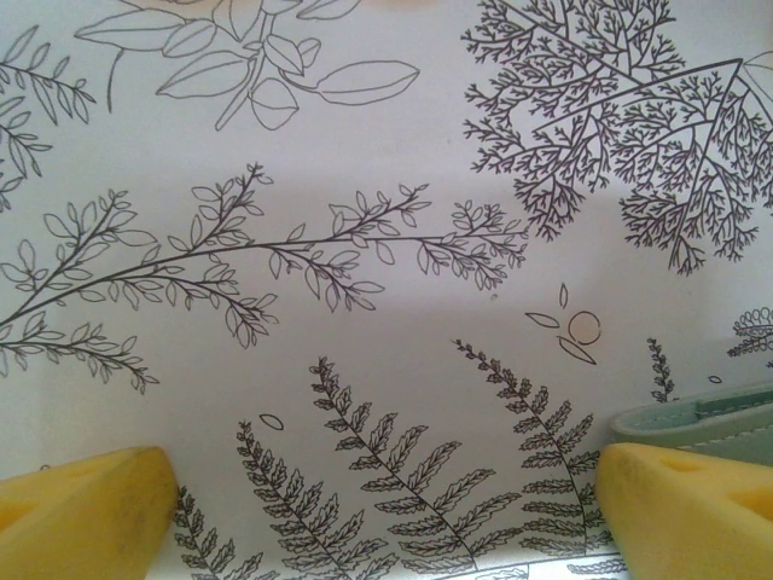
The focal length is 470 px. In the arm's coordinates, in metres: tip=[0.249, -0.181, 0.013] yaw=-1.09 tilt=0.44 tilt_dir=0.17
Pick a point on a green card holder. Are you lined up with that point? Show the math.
Green card holder: at (726, 423)
Spot straight below the gripper: (397, 456)
Offset right in the image ≈ 0.061 m
Offset up in the image ≈ 0.009 m
Image right, in the arm's axes = (cos(yaw), sin(yaw)) = (cos(-1.09), sin(-1.09)) = (0.462, -0.887)
Image up, in the arm's axes = (-sin(yaw), cos(yaw)) = (0.887, 0.462)
Move = offset right × image right + offset up × image up = 0.061 × (0.462, -0.887) + 0.009 × (0.887, 0.462) = (0.036, -0.050) m
Target = tip + move = (0.249, -0.181) + (0.036, -0.050) = (0.285, -0.231) m
Length of the move = √(0.036² + (-0.050)²) = 0.062 m
Lined up (within 0.02 m)? 0.062 ≥ 0.02, so no
